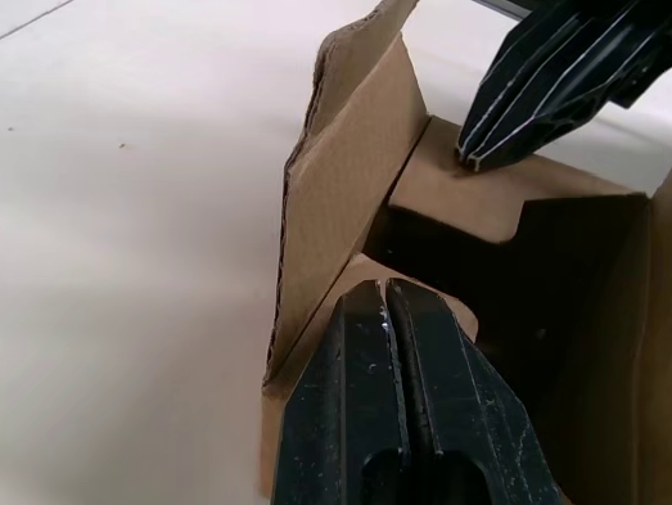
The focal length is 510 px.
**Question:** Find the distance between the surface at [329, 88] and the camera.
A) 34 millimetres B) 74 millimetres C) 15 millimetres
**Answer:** B

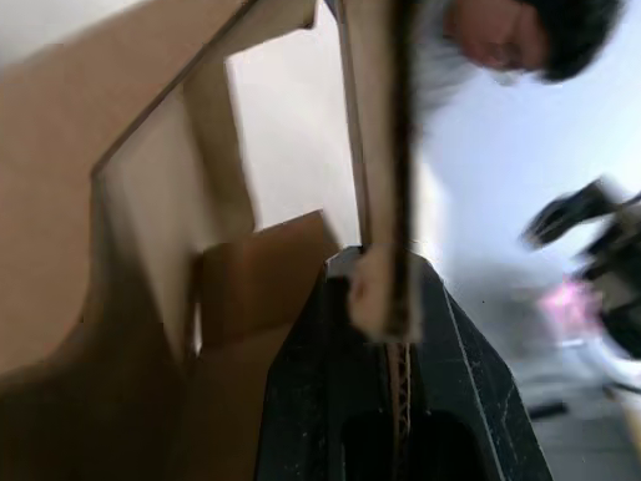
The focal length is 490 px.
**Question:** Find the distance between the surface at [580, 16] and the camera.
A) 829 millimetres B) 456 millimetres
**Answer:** A

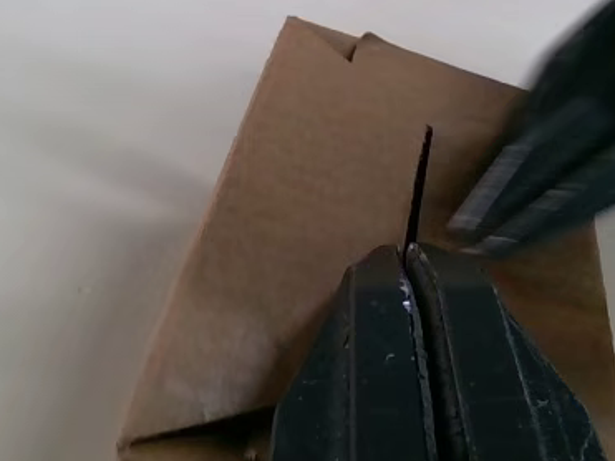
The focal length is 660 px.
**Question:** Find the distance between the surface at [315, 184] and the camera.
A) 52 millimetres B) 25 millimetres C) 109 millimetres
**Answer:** C

